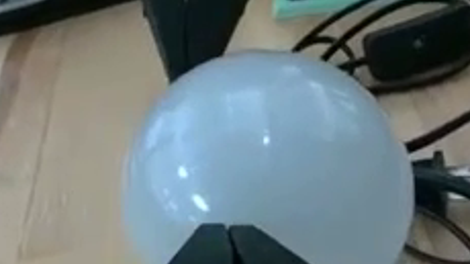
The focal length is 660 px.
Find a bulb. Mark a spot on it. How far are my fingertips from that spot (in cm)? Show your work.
Where the fingertips would meet: at (229, 253), depth ~ 11.0 cm
Bulb: at (268, 179), depth ~ 11.2 cm
Forward = object depth - fingertip depth = 11.2 - 11.0 = 0.2 cm
Right of the fingertips ~ 0.7 cm
Down from the fingertips ~ -1.2 cm
Straight-line distance = sqrt(forward**2 + right**2 + down**2) = sqrt(0.2**2 + 0.7**2 + (-1.2)**2) = 1.4 cm
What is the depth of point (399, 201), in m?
0.120
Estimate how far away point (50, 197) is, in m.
0.361
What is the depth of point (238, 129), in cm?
11.6
